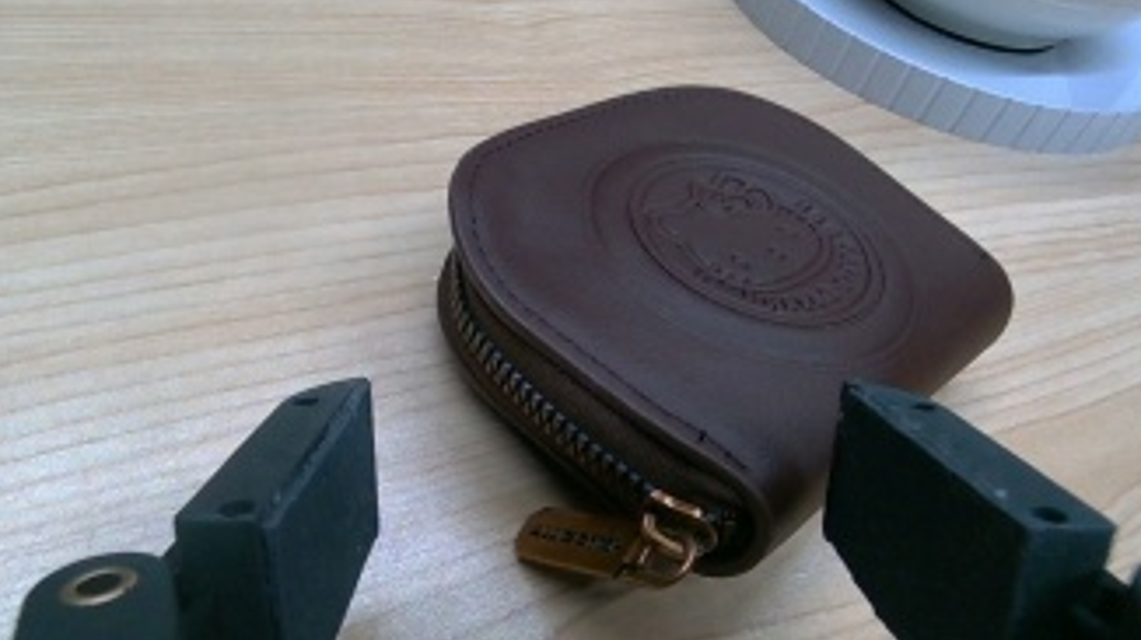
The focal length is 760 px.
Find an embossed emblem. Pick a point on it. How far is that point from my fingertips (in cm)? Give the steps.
Where the fingertips would meet: at (601, 432), depth ≈ 11.2 cm
Embossed emblem: at (740, 232), depth ≈ 13.9 cm
Ahead = object depth - fingertip depth = 13.9 - 11.2 = 2.7 cm
Right of the fingertips ≈ 2.8 cm
Down from the fingertips ≈ -3.5 cm
Distance = sqrt(ahead^2 + right^2 + down^2) = sqrt(2.7^2 + 2.8^2 + (-3.5)^2) = 5.2 cm
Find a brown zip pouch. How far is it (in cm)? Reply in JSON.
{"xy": [698, 271], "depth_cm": 13.0}
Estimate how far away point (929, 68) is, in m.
0.23
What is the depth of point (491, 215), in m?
0.13
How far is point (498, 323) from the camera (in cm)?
11.9
